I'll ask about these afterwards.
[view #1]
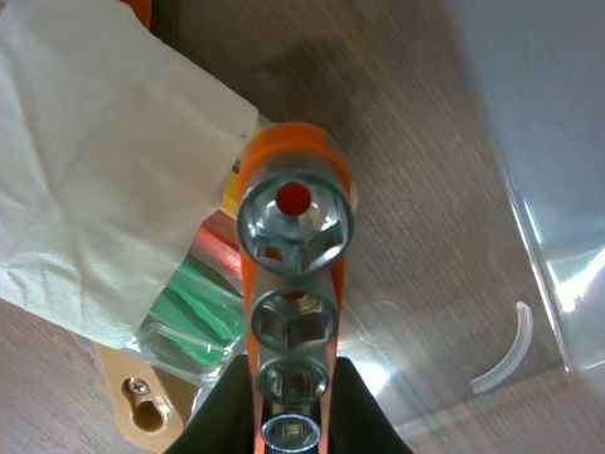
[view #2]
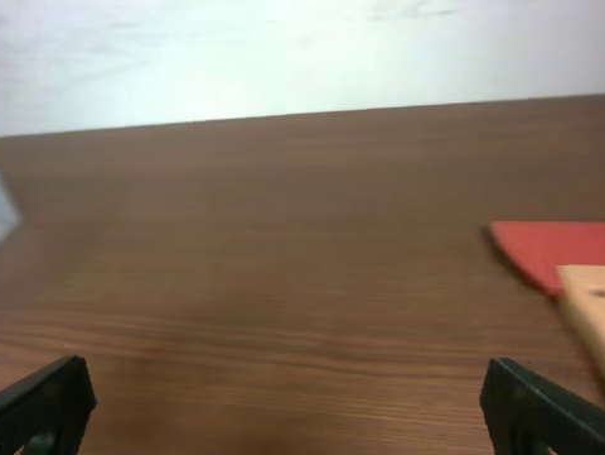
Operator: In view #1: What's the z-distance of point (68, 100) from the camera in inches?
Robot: Approximately 3.0in.
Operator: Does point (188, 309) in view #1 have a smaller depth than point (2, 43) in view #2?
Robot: Yes.
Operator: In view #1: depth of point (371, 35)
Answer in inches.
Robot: Approximately 4.6in.
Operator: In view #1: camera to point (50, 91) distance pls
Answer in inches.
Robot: Approximately 2.9in.
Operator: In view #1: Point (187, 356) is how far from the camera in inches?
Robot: Approximately 4.5in.
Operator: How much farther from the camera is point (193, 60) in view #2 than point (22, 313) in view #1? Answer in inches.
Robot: 16.3in.
